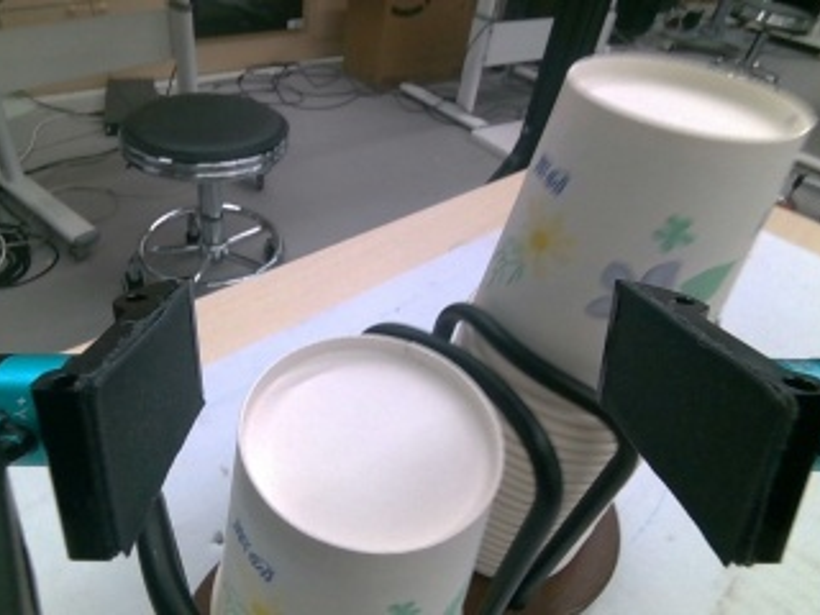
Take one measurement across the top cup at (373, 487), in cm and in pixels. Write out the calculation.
True size ≈ 5.1 cm
Edge pixels: (235, 465), (491, 506)
Size in pixels = √((491 - 235)² + (506 - 465)²) = 259 px
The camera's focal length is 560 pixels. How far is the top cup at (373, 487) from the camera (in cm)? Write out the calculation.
Depth = focal length × true size / size in pixels = 560 × 5.1 / 259 = 11.0 cm
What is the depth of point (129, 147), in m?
0.994
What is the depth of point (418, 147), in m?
2.075
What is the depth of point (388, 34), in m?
2.320
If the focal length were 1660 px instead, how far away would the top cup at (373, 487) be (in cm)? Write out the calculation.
Depth = focal length × true size / size in pixels = 1660 × 5.1 / 259 = 32.7 cm
